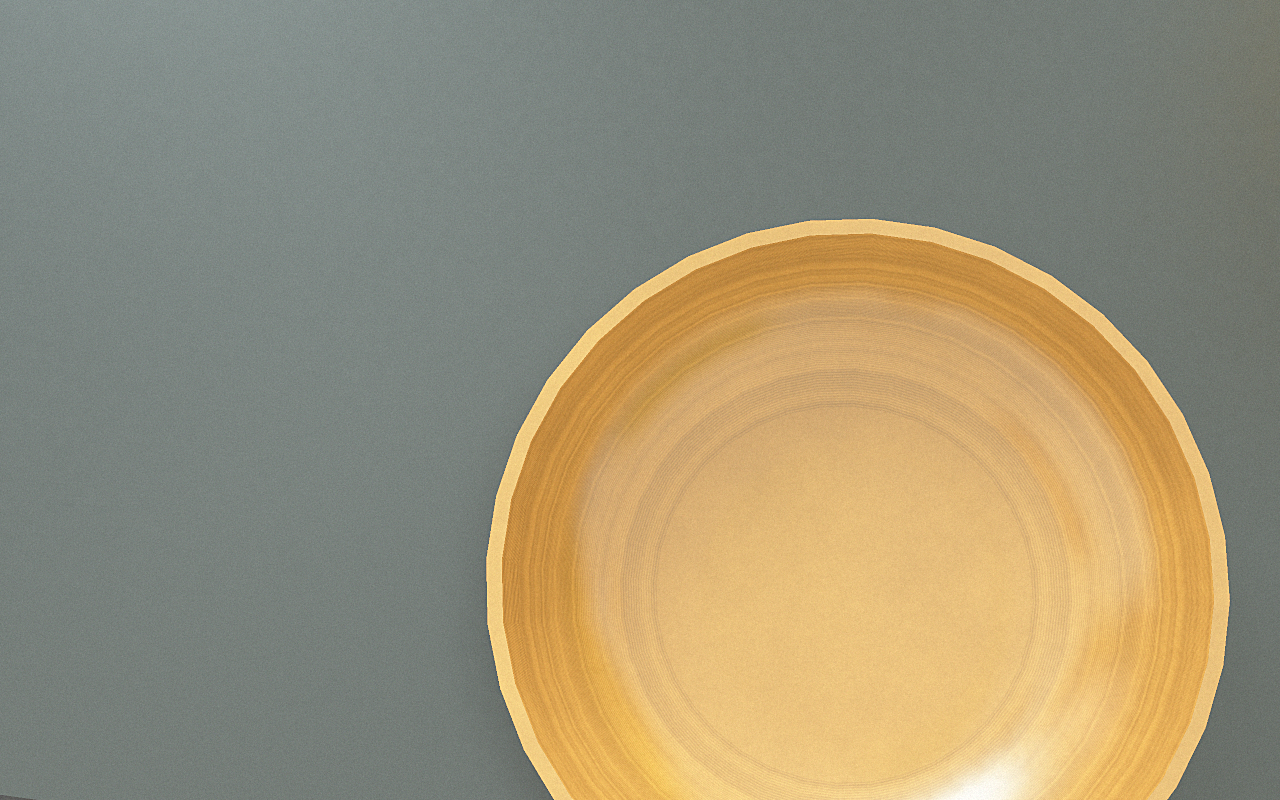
What's the z-distance of the bowl at (856, 537) from the camera? 18 inches
Judging from the image, how far is the surface at (17, 491) from the bowl at (856, 537)? 7 inches
Work out how far the surface at (846, 697) is from the camera's viewpoint. 18 inches
Does the surface at (691, 587) lie beyond 8 inches of the camera? yes
